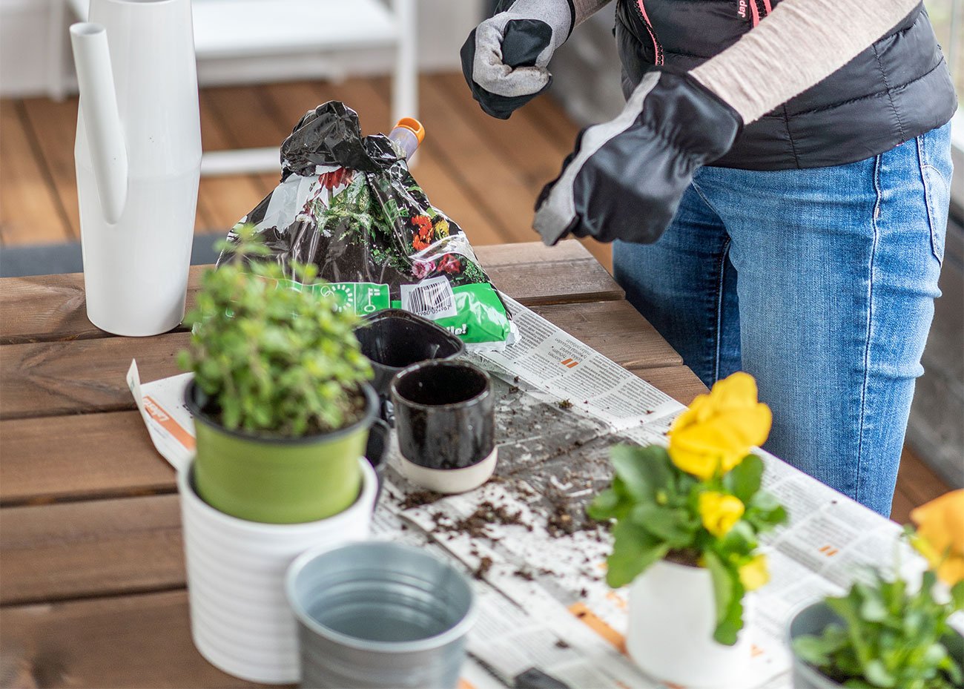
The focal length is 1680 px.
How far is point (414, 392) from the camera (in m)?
1.50
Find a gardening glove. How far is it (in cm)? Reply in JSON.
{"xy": [637, 162], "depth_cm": 150.6}
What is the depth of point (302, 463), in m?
1.24
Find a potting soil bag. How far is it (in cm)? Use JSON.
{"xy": [374, 231], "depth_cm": 172.2}
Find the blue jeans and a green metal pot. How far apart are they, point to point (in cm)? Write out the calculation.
Blue jeans: pixel (810, 299), depth ≈ 172.5 cm
Green metal pot: pixel (278, 469), depth ≈ 123.6 cm
Offset in the image plane ≈ 50.7 cm
Depth offset = 172.5 − 123.6 = 48.9 cm
Total distance = √(offset in the image plane² + depth offset²) = √(50.7² + 48.9²) = 70.4 cm
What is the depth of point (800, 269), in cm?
172.4
